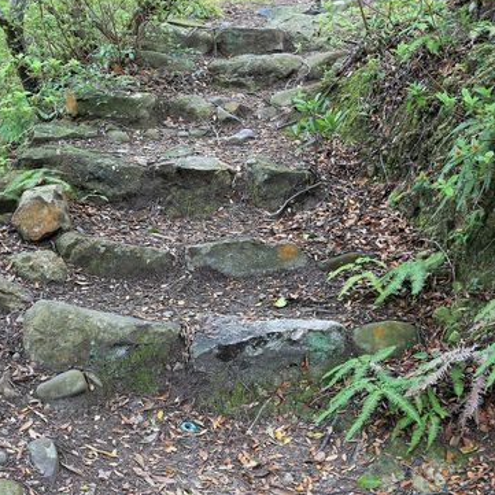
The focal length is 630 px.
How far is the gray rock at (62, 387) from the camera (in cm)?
346.1
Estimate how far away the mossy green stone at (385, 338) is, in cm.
358.8
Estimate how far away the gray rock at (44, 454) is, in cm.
299.8
